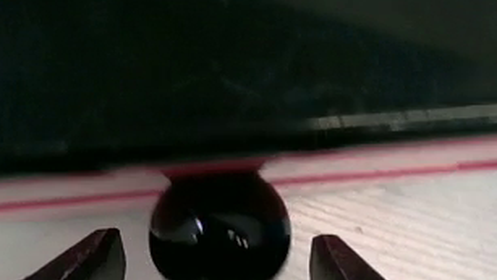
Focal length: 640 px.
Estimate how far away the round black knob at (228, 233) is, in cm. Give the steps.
Real span ~ 3.0 cm
Edges: (148, 243), (288, 226)
Apparent span = sqrt((288 - 148)**2 + (243 - 226)**2) = 141 px
Depth = focal length * real span / apparent span = 640 * 3.0 / 141 = 13.6 cm
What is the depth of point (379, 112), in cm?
10.8
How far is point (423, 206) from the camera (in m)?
0.289
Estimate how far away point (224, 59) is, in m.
0.107
